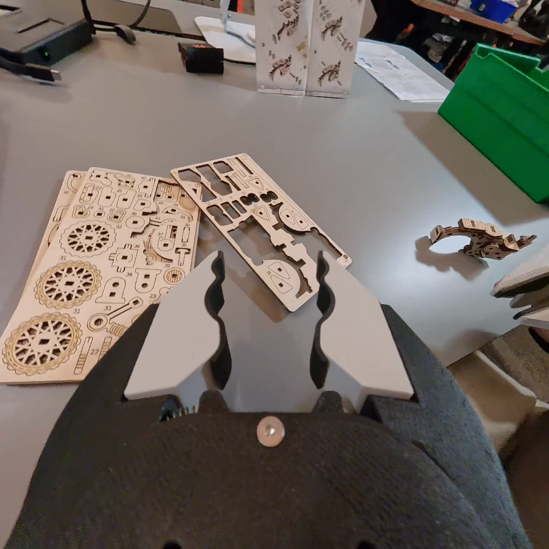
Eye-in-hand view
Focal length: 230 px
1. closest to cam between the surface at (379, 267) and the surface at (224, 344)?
The surface at (224, 344) is nearer the lens.
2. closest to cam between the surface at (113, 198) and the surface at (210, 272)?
The surface at (210, 272) is nearer the lens.
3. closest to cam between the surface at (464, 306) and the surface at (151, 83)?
The surface at (464, 306) is nearer the lens.
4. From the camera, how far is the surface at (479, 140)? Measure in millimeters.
It's about 429 mm away.
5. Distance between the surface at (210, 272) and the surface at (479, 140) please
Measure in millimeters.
My estimate is 578 mm.
